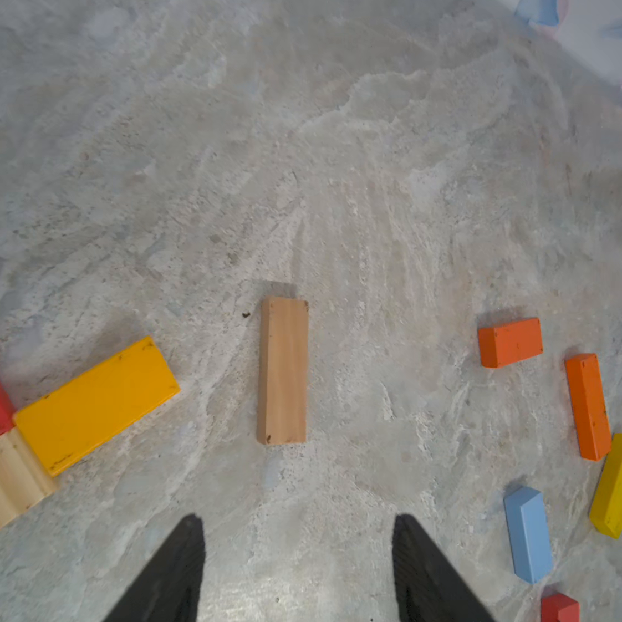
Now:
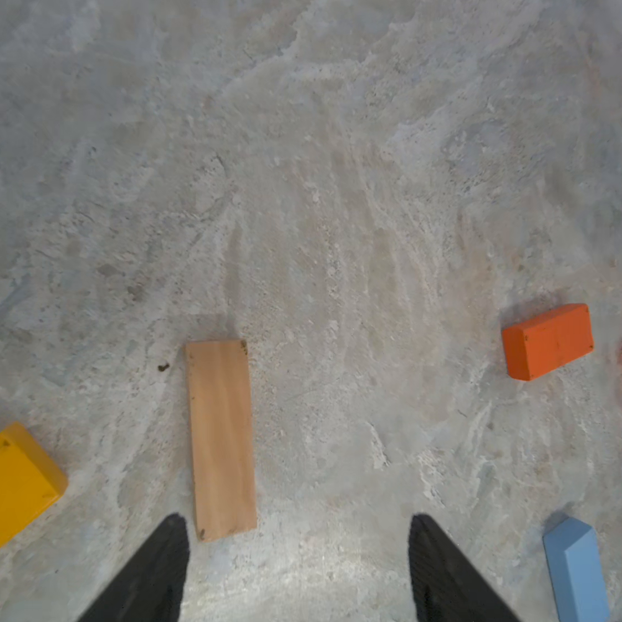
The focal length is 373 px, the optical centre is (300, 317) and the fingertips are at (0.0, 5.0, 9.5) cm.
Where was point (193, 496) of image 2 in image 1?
[259, 414]
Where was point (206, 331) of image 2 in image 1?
[276, 294]
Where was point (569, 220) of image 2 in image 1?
[526, 256]
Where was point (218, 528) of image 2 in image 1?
[280, 437]
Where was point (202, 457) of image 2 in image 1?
[273, 383]
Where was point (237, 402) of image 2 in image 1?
[299, 346]
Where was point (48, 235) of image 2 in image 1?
[180, 208]
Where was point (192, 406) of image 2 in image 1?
[269, 343]
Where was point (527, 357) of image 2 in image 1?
[496, 350]
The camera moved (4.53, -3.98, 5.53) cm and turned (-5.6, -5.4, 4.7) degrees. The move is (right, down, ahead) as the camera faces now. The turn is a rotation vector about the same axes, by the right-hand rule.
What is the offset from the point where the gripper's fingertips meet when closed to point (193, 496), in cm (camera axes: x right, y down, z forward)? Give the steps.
Match in image 1: (259, 414)
Lens distortion: small
With the camera's turn undone = (259, 414) rotated by (5.6, 5.4, -4.7) degrees = (301, 377)
Disparity in y = 377 - 496 = -119 px
Pixels from centre = 377 - 317 = 60 px
Depth = (focal length * move down - pixels from centre * move ahead) / disparity = (373 * (-3.98) - 60 * 5.53) / (-119) = (-1484.54 - 331.8) / (-119) = -1816.34 / (-119) = 15.3 cm
Right of the camera ≈ -4.4 cm
Down from the camera ≈ 6.8 cm
Offset = (right, down, depth) - fingertips = (-4.4, 6.8, 15.3) - (0.0, 5.0, 9.5) = (-4.4, 1.8, 5.8) cm
Is that point where the fingertips would close? no
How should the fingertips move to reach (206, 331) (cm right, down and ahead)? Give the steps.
Match in image 1: (276, 294)
Lens distortion: small
With the camera's turn undone = (276, 294) rotated by (5.6, 5.4, -4.7) degrees = (308, 258)
Disparity in x = 308 - 206 = 102 px
Pixels from centre = 308 - 300 = 8 px
Depth = (focal length * move right - pixels from centre * move ahead) / disparity = (373 * 4.53 - 8 * 5.53) / 102 = (1689.69 - 44.24) / 102 = 1645.45 / 102 = 16.1 cm
Right of the camera = (x - centre x) * depth / focal length = (206 - 300) * 16.1 / 373 = -4.1 cm
Down from the camera = (y - centre y) * depth / focal length = (331 - 317) * 16.1 / 373 = 0.6 cm
Offset = (right, down, depth) - fingertips = (-4.1, 0.6, 16.1) - (0.0, 5.0, 9.5) = (-4.1, -4.4, 6.6) cm
Is that point where the fingertips would close? no
